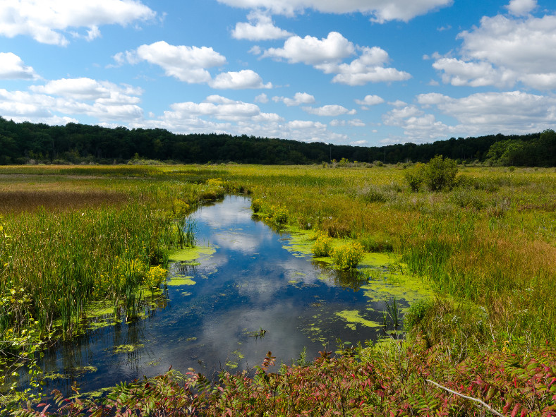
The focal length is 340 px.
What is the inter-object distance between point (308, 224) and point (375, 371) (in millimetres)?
11307

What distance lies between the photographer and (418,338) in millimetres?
3904

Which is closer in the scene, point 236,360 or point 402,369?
point 402,369

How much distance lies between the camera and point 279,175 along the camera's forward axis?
41003 millimetres

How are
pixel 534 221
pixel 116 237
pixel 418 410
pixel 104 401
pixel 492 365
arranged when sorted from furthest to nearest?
1. pixel 534 221
2. pixel 116 237
3. pixel 104 401
4. pixel 492 365
5. pixel 418 410

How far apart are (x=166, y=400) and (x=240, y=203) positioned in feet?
67.7

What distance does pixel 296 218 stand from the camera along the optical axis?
16.4 m

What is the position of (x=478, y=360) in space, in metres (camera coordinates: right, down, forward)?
(2.00, 1.52, 3.36)

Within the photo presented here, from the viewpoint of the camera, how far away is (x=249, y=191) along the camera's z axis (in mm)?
29923

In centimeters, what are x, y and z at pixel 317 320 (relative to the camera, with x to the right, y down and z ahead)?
(74, 210, 635)

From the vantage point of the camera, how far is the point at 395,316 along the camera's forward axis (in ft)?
19.8

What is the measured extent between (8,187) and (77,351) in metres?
23.6

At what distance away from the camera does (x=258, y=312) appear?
22.2 ft

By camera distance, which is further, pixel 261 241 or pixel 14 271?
pixel 261 241

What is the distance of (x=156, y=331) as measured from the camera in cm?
602

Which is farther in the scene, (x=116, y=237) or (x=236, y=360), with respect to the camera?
(x=116, y=237)

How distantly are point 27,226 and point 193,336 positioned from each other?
6947mm

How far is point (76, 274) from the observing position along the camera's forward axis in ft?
23.4

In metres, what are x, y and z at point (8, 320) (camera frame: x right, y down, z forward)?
(-4.41, 1.84, 5.64)

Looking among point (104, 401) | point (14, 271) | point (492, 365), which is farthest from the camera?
point (14, 271)

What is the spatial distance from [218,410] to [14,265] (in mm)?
5465

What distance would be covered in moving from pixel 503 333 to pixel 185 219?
1435cm

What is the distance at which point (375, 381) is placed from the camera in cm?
332
